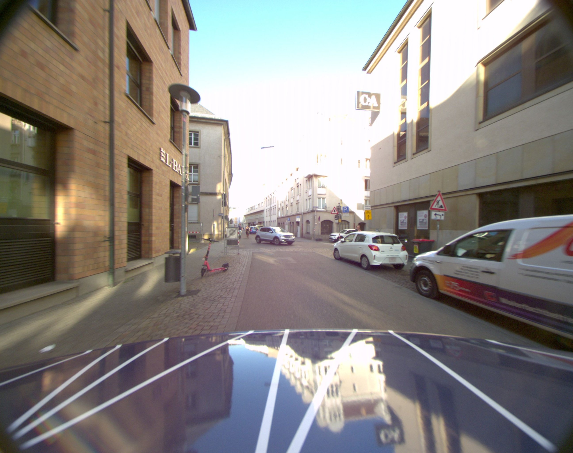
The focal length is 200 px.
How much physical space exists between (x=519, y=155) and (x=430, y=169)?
303 cm

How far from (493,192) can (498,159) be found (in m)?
1.02

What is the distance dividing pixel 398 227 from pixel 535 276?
8.72m

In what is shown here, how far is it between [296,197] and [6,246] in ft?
97.1

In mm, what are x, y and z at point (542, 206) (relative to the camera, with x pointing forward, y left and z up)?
(5267, -6666, 581)

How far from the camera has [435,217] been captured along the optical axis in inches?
302

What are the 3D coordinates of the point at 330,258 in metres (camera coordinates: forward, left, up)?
(11.44, -2.42, -1.69)

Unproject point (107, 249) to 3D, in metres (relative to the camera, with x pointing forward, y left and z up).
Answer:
(4.79, 4.29, -0.49)

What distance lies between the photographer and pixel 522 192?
18.5ft

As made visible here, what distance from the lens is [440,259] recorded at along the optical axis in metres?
4.27

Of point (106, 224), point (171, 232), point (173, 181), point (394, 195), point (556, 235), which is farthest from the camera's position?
point (394, 195)

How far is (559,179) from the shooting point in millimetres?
4941

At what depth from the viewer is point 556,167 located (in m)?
4.95

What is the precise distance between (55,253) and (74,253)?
0.29 metres

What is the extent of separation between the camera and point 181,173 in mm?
4644

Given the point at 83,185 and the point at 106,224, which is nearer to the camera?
the point at 83,185

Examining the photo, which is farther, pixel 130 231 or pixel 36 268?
pixel 130 231

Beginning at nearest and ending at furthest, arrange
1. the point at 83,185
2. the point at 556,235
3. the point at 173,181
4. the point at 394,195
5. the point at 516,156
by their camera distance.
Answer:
the point at 556,235
the point at 83,185
the point at 516,156
the point at 173,181
the point at 394,195

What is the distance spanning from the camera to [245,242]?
2053 cm

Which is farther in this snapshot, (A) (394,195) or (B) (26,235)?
(A) (394,195)

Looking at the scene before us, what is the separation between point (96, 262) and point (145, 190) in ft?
10.3

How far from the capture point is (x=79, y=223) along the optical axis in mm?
4327

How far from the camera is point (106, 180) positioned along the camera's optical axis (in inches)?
188
